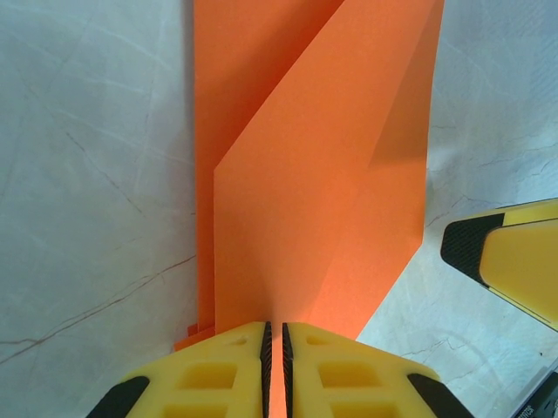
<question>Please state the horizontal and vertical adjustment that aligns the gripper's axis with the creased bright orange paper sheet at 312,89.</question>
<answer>0.009 m right, 0.062 m up</answer>
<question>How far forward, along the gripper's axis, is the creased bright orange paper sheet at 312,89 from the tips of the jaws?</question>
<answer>0.023 m</answer>
